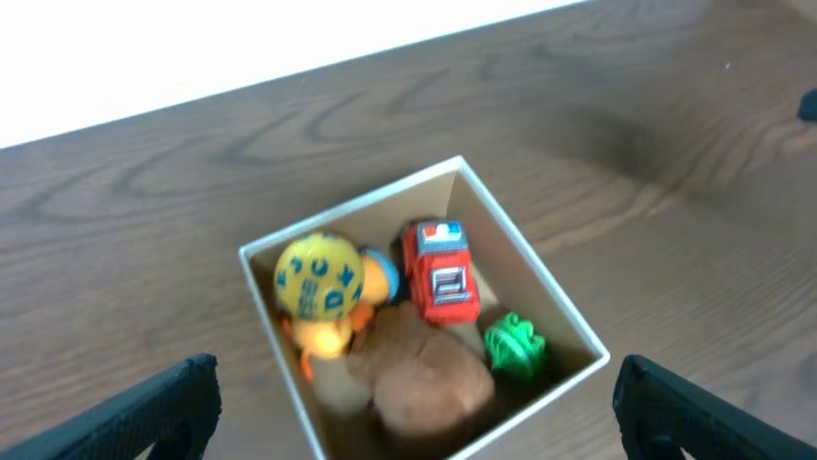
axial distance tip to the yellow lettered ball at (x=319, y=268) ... 6.4 inches
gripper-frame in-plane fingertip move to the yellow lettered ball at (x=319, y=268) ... Left by 2.4 inches, down by 2.8 inches
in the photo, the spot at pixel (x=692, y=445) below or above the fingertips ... Below
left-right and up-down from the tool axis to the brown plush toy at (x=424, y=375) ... Right by 0.3 inches, down by 5.1 inches
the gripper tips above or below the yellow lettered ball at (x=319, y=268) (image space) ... Below
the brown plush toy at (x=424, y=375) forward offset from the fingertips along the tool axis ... 5.1 inches
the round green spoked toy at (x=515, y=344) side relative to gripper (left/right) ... Right
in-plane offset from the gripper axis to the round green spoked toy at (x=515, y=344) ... Right by 3.2 inches, down by 5.8 inches
